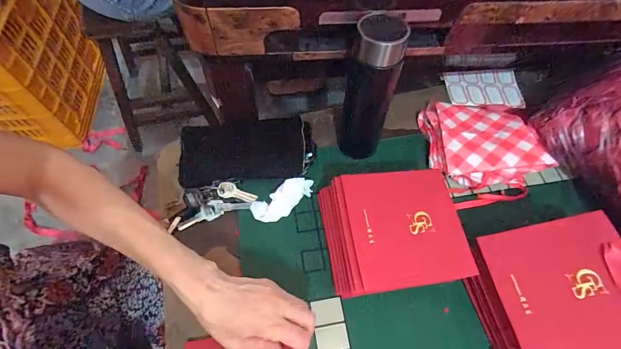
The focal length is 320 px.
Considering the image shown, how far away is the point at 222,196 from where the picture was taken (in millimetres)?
461

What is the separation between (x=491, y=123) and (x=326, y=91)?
268mm

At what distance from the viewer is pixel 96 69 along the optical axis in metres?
1.070

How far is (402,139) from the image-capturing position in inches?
20.67

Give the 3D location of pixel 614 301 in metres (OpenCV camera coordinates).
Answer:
(0.314, 0.131, 0.330)

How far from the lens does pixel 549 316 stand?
34.2 centimetres

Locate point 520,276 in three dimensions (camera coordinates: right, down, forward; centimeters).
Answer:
(23.8, 11.6, 36.2)

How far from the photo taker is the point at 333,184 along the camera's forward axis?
1.345ft

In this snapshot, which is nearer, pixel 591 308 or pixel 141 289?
pixel 591 308

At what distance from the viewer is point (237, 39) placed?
384mm

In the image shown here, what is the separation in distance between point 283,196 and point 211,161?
211 mm

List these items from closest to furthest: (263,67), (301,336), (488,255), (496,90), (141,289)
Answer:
(301,336), (488,255), (263,67), (141,289), (496,90)

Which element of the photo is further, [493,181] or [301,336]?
[493,181]

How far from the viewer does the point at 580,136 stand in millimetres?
449

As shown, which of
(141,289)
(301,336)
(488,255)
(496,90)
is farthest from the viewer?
(496,90)

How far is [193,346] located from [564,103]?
60.7 cm

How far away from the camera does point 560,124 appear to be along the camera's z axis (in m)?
0.466

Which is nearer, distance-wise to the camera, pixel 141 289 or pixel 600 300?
pixel 600 300

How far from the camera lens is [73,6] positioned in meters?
0.901

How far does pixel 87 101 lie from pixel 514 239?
51.68 inches

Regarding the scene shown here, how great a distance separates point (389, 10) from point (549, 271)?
1.132 ft

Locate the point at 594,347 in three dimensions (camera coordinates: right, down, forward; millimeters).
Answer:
(286, 174, 322)

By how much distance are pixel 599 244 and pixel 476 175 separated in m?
0.159
